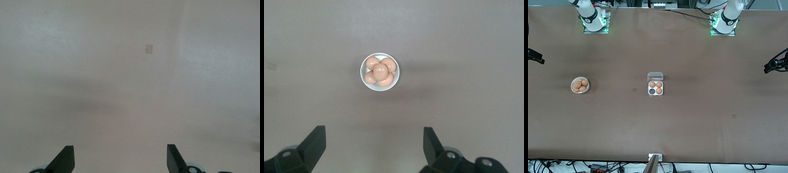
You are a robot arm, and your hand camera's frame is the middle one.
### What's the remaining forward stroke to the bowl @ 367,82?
35.1 centimetres

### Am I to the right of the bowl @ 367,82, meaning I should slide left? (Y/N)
Y

